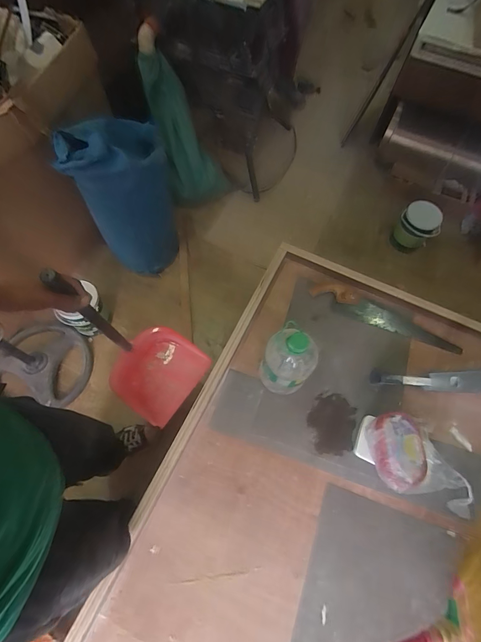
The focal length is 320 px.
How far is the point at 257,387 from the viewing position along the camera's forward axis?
1068 millimetres

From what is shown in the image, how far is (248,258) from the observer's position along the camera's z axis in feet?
5.50

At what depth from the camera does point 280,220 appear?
1971 millimetres

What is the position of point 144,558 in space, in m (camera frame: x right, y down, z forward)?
(-0.254, 0.630, 0.861)

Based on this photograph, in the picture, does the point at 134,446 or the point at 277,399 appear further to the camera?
the point at 134,446

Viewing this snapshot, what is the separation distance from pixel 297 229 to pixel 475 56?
102.0 centimetres

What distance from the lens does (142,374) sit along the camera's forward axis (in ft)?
3.53

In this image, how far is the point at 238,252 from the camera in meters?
1.69

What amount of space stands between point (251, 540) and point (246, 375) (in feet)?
1.52

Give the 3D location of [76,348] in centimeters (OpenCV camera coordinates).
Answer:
(-73.8, 12.3, 145.7)

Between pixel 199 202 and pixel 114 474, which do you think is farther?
pixel 199 202

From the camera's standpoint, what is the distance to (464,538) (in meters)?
0.92

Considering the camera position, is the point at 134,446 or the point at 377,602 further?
the point at 134,446

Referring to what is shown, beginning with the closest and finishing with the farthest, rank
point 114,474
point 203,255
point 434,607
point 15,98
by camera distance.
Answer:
point 434,607, point 15,98, point 114,474, point 203,255

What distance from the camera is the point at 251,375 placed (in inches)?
42.65

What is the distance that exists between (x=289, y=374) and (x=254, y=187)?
1.33 m

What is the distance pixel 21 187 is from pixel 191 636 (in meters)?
1.39

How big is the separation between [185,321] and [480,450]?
1262 mm

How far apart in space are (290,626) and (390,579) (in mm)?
289

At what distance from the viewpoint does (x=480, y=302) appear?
1.79 metres

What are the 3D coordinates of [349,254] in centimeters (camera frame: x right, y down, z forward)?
(62.8, -38.2, 187.9)

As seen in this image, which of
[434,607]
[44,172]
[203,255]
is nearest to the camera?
[434,607]

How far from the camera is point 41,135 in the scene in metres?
1.03
